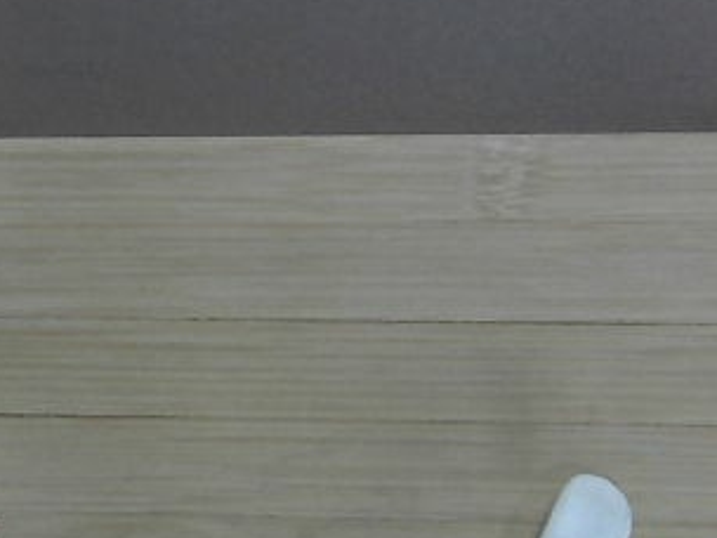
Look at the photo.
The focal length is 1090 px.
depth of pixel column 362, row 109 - 26.1 centimetres
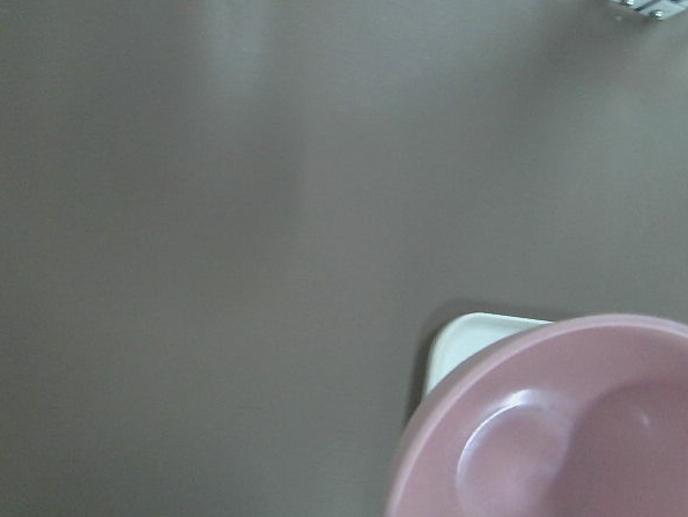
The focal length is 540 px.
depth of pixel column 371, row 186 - 36.7 centimetres
